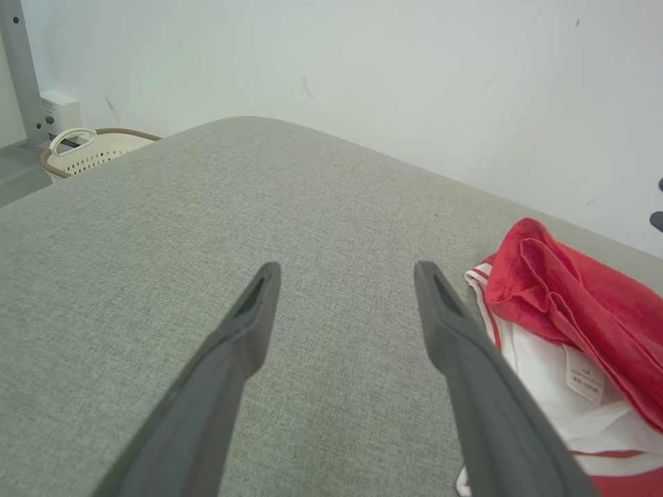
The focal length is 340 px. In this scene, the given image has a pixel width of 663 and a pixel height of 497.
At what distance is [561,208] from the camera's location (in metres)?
0.587

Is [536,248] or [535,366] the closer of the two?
[535,366]

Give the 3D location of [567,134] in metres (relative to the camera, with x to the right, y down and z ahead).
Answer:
(0.392, -0.190, 0.536)

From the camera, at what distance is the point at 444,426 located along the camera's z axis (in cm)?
16.8

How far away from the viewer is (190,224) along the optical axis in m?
0.241

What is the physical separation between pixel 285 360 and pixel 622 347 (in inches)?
7.09

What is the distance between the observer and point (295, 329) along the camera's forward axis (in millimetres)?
192

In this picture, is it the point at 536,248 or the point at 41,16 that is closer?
the point at 536,248

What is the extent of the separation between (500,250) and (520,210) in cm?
21.3

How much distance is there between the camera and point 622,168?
0.533 m

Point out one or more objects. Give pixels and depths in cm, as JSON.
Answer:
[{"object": "garment", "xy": [592, 311], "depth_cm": 17.8}, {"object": "basket", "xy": [88, 144], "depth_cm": 67.3}]

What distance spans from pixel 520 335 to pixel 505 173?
0.475 m

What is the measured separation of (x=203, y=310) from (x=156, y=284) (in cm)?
3.5

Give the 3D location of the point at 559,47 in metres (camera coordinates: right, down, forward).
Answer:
(0.346, -0.308, 0.489)

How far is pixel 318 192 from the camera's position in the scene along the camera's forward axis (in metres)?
0.307

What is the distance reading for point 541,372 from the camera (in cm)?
18.3

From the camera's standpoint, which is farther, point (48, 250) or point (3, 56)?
point (3, 56)

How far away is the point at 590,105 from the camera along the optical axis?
1.669 ft
